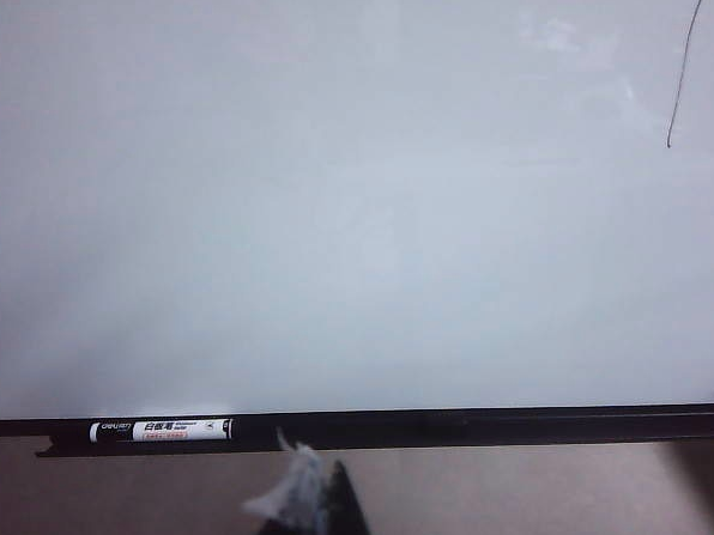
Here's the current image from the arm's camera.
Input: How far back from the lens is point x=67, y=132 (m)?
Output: About 0.370 m from the camera.
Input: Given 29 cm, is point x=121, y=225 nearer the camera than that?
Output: no
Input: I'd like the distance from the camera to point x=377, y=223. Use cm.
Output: It's 39.0 cm away.
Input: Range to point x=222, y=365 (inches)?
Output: 17.7 in, roughly.
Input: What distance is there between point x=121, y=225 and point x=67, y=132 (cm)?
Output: About 7.0 cm.
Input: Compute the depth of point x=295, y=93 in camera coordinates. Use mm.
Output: Close to 353 mm.
